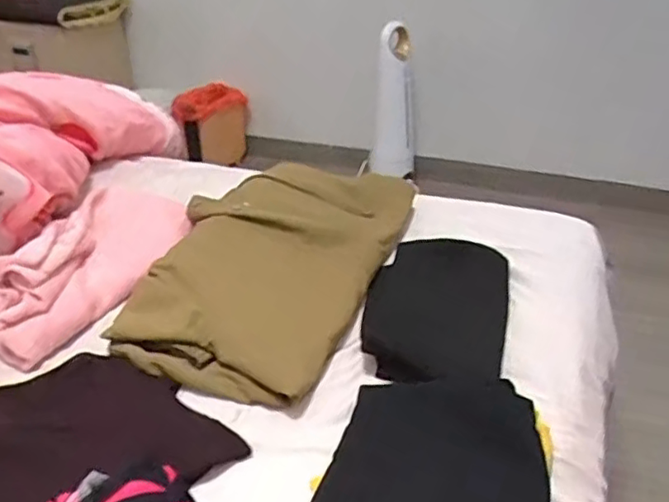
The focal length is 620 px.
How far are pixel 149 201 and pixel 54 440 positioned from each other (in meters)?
0.477

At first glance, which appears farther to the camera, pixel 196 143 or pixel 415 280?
pixel 196 143

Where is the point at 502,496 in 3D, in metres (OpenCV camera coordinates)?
(0.147, 0.215, 0.543)

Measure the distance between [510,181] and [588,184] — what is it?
310mm

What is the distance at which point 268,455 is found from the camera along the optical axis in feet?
2.101

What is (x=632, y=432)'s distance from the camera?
4.299 feet

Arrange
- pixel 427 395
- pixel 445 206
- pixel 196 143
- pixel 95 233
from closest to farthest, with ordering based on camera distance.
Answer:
pixel 427 395 → pixel 95 233 → pixel 445 206 → pixel 196 143

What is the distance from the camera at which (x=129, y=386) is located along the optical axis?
2.303 ft

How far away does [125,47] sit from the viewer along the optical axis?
2378mm

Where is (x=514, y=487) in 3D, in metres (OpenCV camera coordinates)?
(0.159, 0.208, 0.547)

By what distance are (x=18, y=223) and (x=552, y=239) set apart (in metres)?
0.788

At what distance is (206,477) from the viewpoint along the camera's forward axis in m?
0.613

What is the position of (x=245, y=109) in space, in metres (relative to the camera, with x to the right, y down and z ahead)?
(-0.334, -0.533, 2.337)

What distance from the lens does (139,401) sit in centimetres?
68.3

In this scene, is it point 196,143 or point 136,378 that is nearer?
point 136,378

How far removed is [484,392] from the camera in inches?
24.18

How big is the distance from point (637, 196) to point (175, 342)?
206.1 centimetres

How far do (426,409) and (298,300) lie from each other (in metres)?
0.249

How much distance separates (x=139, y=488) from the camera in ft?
1.841

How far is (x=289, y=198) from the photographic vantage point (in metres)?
1.005

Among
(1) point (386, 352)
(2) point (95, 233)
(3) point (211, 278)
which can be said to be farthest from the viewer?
(2) point (95, 233)

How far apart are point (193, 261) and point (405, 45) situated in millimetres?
1280

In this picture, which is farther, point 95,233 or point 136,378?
point 95,233
